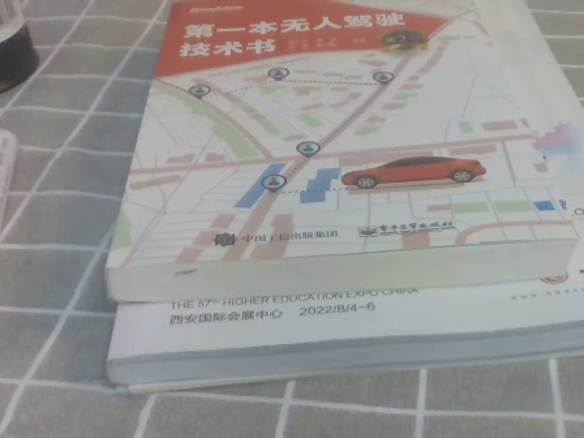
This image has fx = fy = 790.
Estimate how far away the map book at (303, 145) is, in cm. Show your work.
Physical span ≈ 20.2 cm
Edge pixels: (135, 152), (580, 136)
Apparent span = √((580 − 135)² + (152 − 136)²) = 445 px
Depth = focal length × physical span / apparent span = 790 × 20.2 / 445 = 35.9 cm
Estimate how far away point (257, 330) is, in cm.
28.5
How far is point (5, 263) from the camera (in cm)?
34.1
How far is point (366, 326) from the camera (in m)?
0.286
